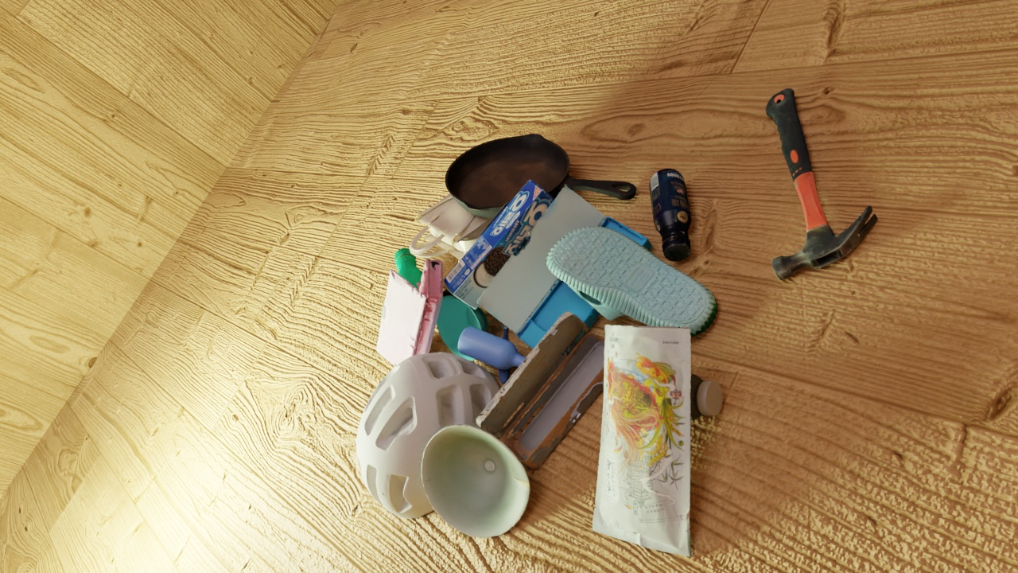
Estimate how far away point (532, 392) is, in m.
1.02
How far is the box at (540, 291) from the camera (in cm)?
116.4
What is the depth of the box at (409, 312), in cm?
127.5
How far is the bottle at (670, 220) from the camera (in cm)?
111.3
